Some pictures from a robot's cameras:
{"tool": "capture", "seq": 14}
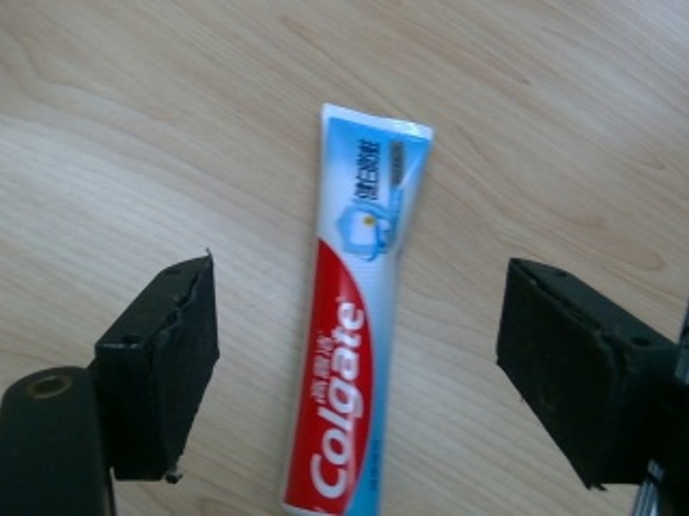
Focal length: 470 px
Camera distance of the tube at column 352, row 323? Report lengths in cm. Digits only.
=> 19.2
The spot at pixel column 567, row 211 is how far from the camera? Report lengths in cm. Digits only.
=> 26.7
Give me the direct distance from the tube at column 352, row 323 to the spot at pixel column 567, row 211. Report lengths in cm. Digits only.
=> 15.2
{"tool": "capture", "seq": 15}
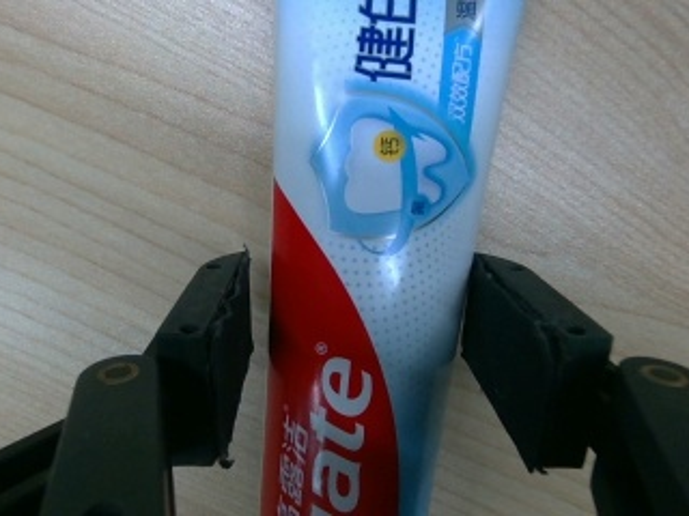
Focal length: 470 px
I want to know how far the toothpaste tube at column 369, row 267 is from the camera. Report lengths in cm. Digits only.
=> 8.7
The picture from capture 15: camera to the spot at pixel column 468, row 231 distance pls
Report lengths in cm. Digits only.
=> 8.0
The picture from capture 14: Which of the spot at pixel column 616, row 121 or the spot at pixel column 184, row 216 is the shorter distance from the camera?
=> spot at pixel column 184, row 216
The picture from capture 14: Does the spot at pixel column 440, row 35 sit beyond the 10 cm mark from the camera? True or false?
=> True.
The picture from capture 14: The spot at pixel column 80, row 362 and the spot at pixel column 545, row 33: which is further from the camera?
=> spot at pixel column 545, row 33
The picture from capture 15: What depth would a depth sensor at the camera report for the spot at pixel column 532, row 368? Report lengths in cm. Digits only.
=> 7.4
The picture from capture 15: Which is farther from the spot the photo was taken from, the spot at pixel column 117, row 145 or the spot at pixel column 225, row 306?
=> spot at pixel column 117, row 145
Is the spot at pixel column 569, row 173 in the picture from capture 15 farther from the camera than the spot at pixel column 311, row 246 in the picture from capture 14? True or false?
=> False.
